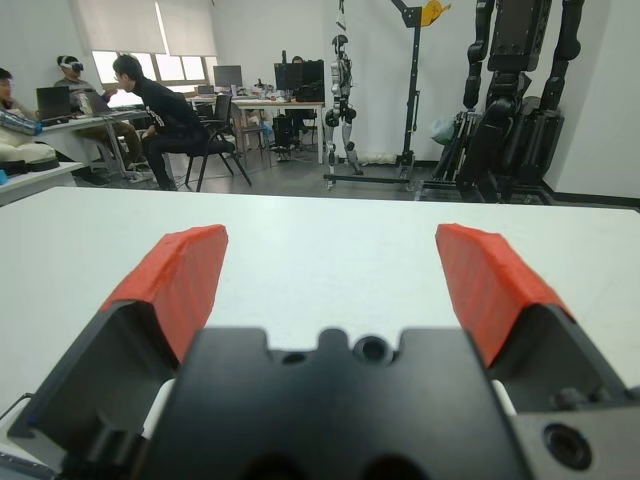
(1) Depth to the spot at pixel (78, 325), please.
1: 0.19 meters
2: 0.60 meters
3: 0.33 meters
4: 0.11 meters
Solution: 3
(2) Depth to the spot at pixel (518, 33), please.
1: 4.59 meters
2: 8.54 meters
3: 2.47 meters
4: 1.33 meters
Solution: 4
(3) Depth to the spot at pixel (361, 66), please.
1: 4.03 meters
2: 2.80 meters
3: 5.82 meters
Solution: 2
